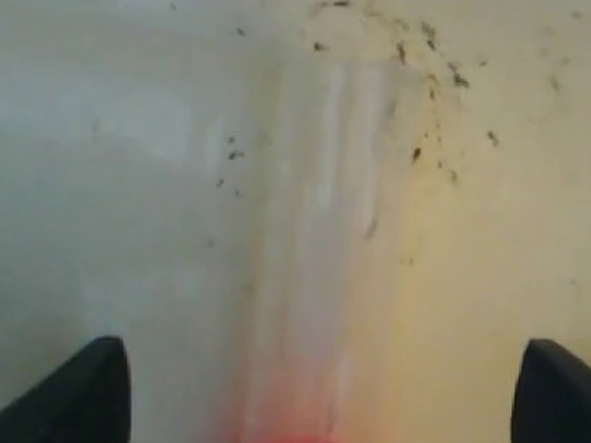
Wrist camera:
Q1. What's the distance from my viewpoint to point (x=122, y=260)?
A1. approximately 13.7 centimeters

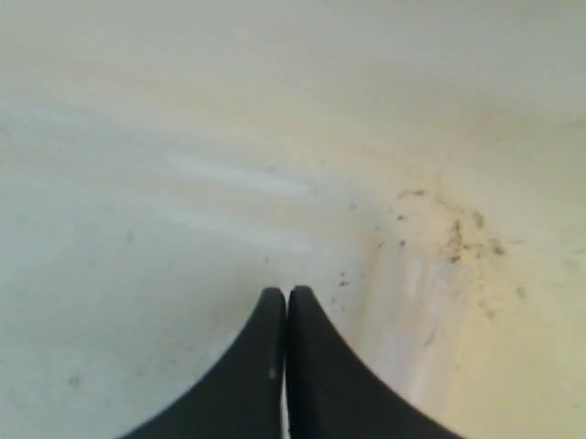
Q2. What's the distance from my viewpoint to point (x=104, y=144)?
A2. approximately 11.6 centimeters

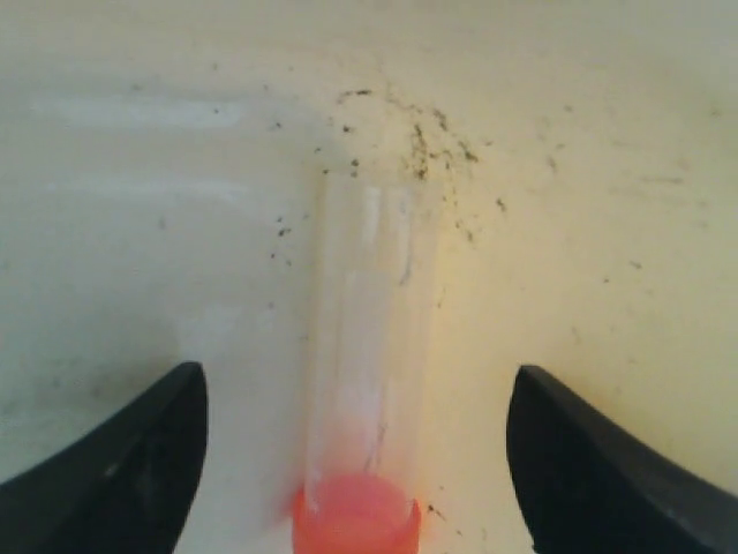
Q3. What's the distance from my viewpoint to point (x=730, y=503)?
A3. approximately 7.3 centimeters

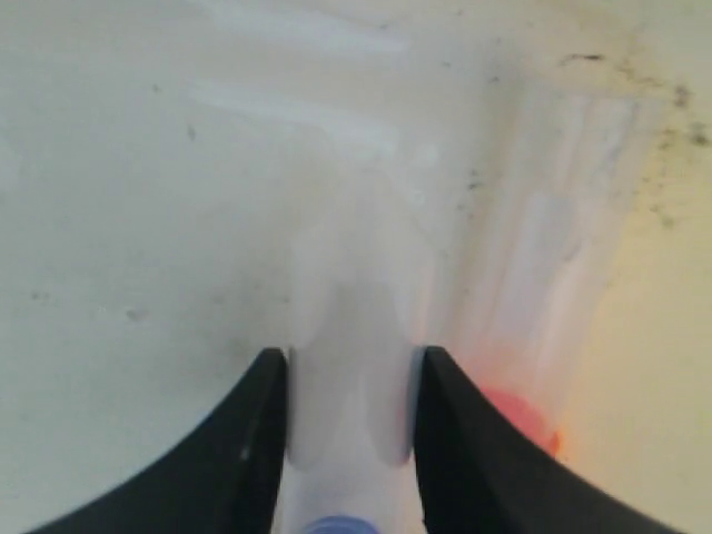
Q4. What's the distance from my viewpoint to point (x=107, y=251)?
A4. approximately 11.3 centimeters

